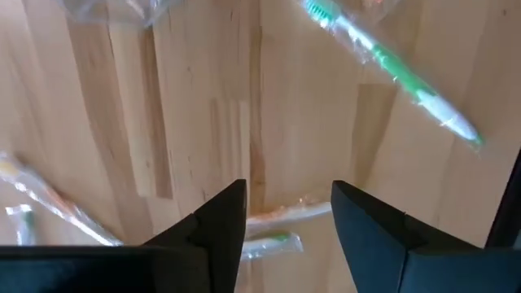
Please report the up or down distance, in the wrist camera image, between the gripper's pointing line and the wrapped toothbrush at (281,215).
In the gripper frame, the vertical correction needed to align with the wrapped toothbrush at (281,215) is 0.097 metres down.
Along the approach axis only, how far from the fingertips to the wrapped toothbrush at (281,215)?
Ignoring sideways offset, the wrapped toothbrush at (281,215) is ahead of the fingertips along the gripper's axis by 0.129 metres.
